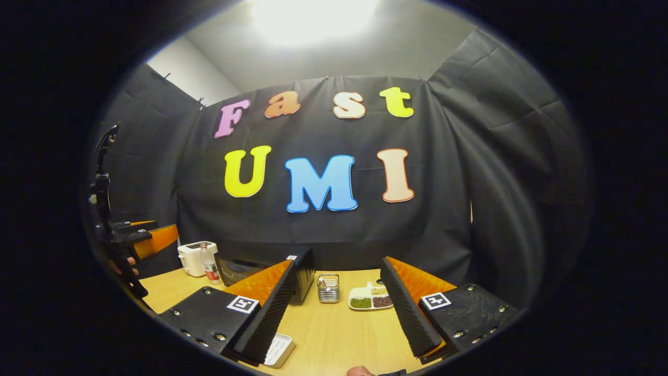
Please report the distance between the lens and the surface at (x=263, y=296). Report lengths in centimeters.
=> It's 7.7 cm away.
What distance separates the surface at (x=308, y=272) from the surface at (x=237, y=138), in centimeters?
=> I'd say 93.0 cm.
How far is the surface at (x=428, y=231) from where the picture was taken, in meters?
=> Around 0.709 m.
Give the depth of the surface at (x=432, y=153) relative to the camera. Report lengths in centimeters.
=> Looks like 76.1 cm.
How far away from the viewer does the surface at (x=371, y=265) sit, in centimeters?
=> The surface at (x=371, y=265) sits about 71.3 cm away.
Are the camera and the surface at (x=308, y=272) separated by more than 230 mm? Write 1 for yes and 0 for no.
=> 1
